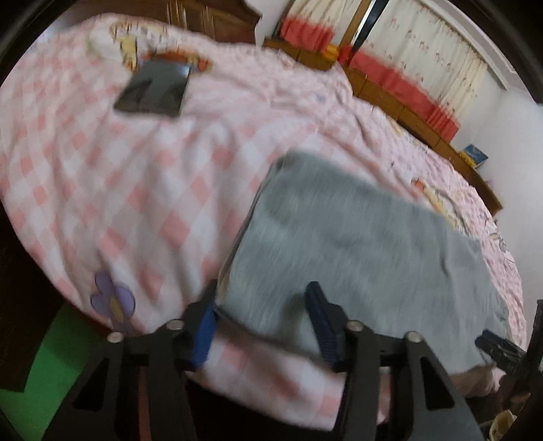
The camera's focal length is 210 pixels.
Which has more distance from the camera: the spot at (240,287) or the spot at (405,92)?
spot at (405,92)

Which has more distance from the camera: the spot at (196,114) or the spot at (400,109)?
spot at (400,109)

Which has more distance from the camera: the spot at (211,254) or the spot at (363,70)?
spot at (363,70)

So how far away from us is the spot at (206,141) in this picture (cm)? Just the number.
14.4

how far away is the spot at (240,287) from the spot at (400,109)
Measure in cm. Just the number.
252.3

